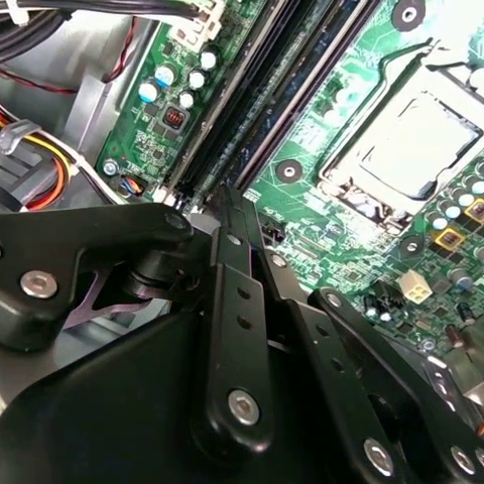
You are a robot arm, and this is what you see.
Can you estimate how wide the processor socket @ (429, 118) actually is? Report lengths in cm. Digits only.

5.2

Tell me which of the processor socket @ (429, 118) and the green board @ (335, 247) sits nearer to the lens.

processor socket

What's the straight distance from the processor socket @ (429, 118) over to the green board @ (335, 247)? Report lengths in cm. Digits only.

7.3

